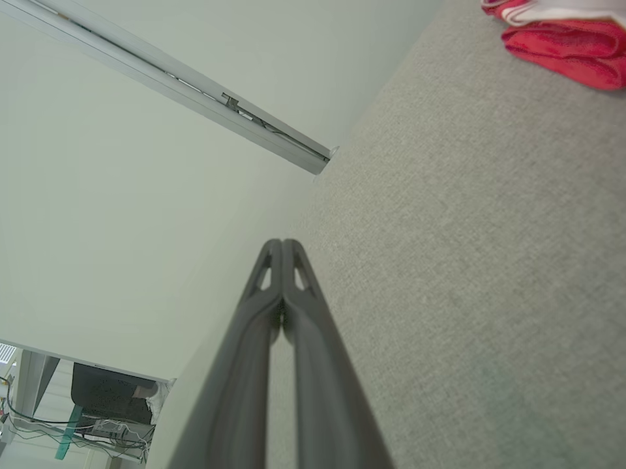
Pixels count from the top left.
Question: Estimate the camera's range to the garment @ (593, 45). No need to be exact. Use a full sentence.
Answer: The camera is separated from the garment @ (593, 45) by 153 millimetres.

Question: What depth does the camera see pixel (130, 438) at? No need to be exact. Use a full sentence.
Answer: Looking through the camera, pixel (130, 438) is about 1766 millimetres away.

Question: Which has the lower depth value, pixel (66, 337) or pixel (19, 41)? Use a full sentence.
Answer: Of pixel (19, 41) and pixel (66, 337), the one nearer the lens is pixel (19, 41).

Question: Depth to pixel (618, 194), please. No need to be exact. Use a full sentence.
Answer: Judging by eye, pixel (618, 194) is 135 millimetres from the camera.

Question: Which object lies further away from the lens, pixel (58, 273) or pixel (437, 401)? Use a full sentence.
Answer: Of pixel (58, 273) and pixel (437, 401), the one farther from the camera is pixel (58, 273).

